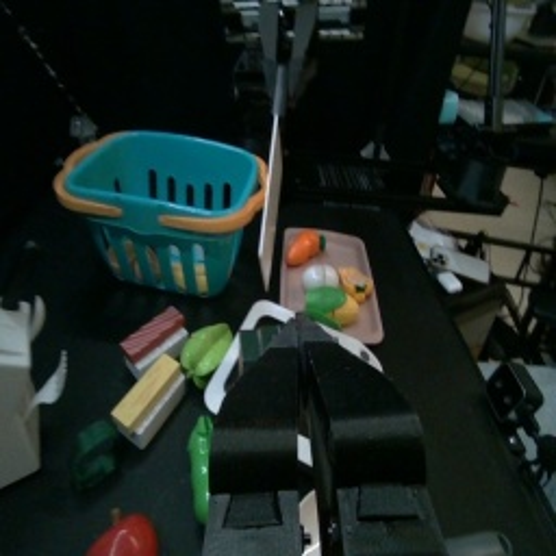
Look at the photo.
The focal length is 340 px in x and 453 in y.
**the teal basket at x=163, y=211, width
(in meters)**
0.235 m

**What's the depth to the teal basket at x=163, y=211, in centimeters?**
39.0 cm

